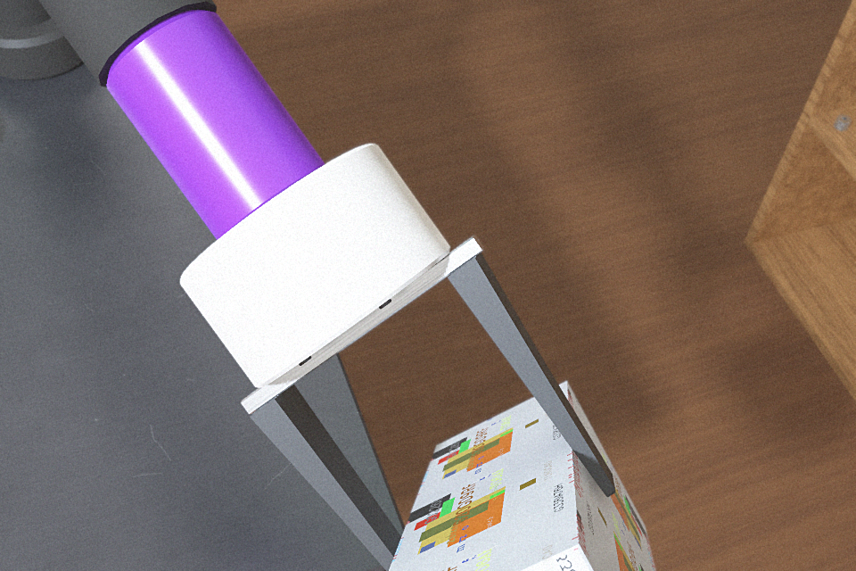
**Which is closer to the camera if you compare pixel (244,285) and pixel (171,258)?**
pixel (244,285)

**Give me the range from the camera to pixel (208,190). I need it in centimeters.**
31.7 cm

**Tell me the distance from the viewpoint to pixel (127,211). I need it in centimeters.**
60.7 cm

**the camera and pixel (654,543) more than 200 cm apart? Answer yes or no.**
no

